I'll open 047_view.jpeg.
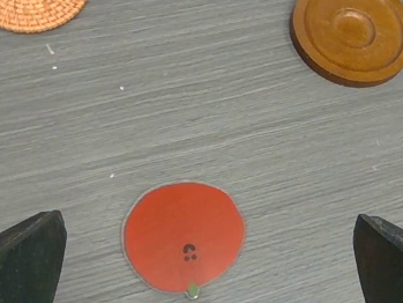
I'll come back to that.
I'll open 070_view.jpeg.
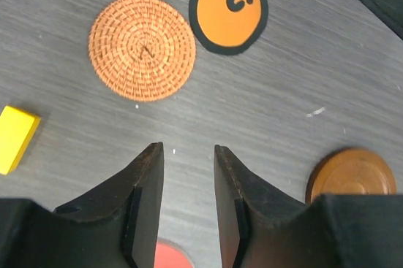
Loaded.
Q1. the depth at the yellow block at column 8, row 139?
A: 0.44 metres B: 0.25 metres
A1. B

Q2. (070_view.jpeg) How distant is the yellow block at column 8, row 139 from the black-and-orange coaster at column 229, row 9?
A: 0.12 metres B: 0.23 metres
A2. B

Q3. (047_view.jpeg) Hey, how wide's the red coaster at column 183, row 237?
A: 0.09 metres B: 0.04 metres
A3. A

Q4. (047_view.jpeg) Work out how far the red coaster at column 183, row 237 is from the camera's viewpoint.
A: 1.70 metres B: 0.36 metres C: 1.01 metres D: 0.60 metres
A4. B

